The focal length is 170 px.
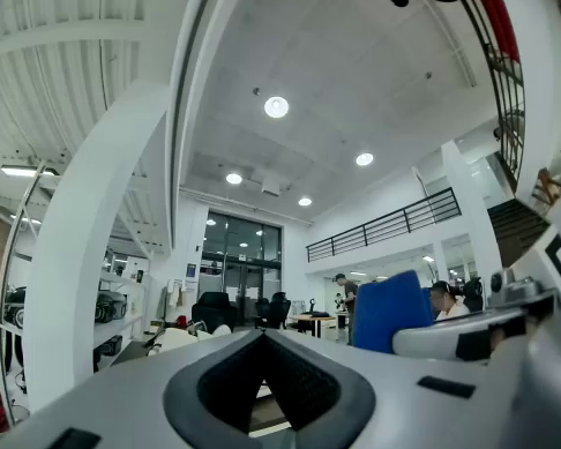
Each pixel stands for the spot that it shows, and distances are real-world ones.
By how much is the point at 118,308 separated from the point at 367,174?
756.3cm

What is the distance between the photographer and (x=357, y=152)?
18.282 ft

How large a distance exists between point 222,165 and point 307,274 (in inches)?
219.39

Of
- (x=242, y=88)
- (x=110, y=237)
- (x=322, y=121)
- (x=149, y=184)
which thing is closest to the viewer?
(x=110, y=237)

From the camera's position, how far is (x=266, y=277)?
6.699m

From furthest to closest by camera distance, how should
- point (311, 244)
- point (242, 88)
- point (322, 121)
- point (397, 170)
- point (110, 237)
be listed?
point (311, 244) → point (397, 170) → point (322, 121) → point (242, 88) → point (110, 237)

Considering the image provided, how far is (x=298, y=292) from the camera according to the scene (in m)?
6.761

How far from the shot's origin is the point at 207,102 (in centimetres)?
403.4

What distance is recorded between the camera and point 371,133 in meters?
4.890

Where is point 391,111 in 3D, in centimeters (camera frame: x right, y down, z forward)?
(316.7, -323.3, 417.2)

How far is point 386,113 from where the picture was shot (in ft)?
14.007

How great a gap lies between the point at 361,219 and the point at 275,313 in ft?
16.264

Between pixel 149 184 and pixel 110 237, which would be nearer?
pixel 110 237

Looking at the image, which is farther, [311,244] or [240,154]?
[311,244]

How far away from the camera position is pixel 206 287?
5.374 metres

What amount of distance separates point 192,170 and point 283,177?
3.498 m

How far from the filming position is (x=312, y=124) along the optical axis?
485.9 cm

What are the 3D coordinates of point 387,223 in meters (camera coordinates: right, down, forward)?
(3.426, -0.097, 5.244)

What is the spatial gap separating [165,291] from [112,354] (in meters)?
4.035

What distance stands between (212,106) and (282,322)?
545.7 cm

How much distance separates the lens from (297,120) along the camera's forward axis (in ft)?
15.659

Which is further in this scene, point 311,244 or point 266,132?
point 311,244

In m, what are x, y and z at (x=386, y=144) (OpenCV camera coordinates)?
(3.429, -2.621, 5.121)
